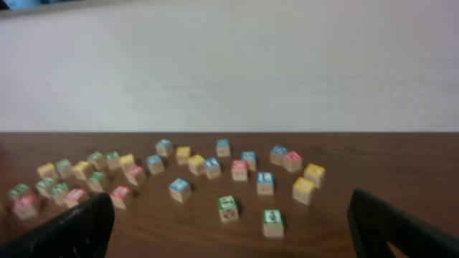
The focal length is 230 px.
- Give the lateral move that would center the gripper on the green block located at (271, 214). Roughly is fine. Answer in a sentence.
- Lining my fingers up with the green block located at (271, 214) takes a sideways move of 3 in right.
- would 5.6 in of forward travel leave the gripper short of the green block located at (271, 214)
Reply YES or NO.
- YES
